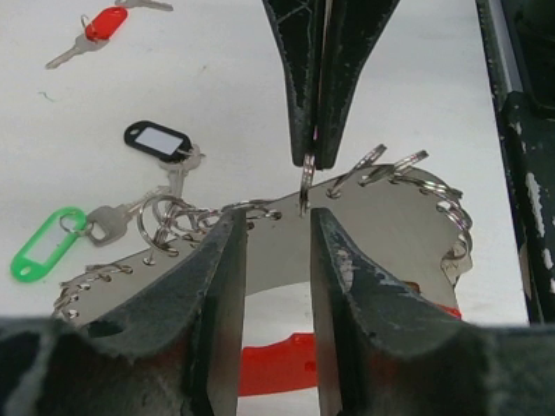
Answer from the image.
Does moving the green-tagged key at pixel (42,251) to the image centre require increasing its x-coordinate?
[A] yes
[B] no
A
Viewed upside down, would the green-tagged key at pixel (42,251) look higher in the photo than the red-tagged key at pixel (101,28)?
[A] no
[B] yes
B
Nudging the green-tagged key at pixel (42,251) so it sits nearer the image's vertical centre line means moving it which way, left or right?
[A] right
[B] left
A
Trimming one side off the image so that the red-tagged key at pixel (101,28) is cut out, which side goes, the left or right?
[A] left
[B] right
A
